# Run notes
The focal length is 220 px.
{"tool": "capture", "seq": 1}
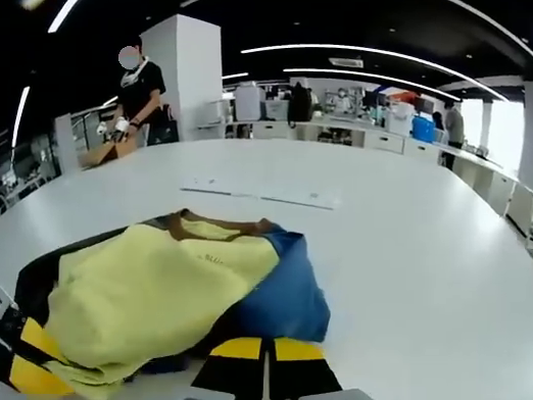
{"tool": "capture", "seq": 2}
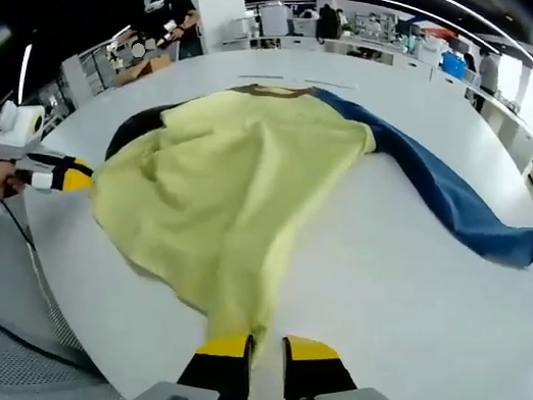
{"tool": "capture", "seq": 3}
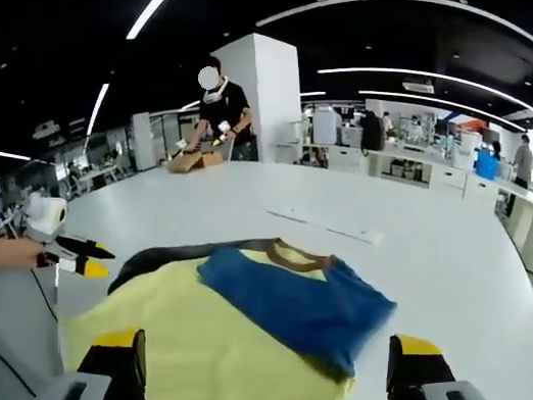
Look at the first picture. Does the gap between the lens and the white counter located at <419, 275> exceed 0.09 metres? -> Yep.
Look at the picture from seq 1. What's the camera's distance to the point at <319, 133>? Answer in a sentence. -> Its depth is about 4.52 metres.
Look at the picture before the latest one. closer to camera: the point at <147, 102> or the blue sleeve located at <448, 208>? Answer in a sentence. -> The blue sleeve located at <448, 208> is the nearer one.
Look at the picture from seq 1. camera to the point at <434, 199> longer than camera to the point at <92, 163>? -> Nope.
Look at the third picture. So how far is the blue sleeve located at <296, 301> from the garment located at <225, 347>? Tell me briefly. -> Around 0.11 metres, point to point.
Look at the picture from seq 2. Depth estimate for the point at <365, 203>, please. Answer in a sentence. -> I'd say 0.17 metres.
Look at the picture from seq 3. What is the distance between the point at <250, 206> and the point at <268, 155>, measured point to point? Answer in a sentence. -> It comes to 2.53 metres.
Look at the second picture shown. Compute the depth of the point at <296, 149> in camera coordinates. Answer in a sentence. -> Its depth is about 0.21 metres.
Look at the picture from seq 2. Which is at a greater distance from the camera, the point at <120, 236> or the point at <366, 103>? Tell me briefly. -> The point at <366, 103>, I'd say.
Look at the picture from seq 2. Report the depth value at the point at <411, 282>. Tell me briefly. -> 0.12 metres or so.
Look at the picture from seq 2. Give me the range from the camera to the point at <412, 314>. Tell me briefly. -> Approximately 0.10 metres.
